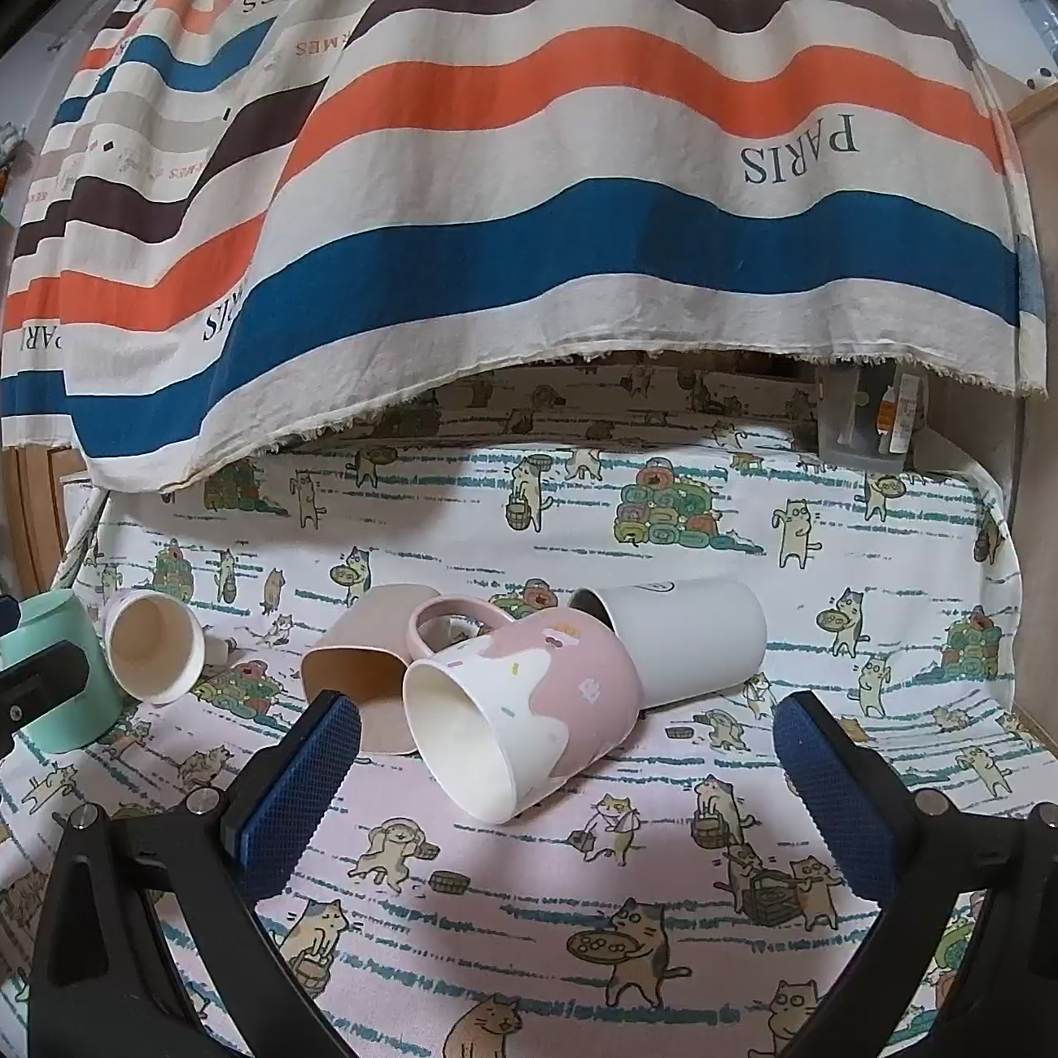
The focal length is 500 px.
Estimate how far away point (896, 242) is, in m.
0.22
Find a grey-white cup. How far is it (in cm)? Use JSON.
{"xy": [682, 640], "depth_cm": 27.5}
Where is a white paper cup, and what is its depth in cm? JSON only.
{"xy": [154, 648], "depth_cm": 27.5}
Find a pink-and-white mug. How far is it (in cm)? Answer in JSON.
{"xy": [525, 704], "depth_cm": 19.1}
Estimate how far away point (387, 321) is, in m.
0.26
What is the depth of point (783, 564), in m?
0.35
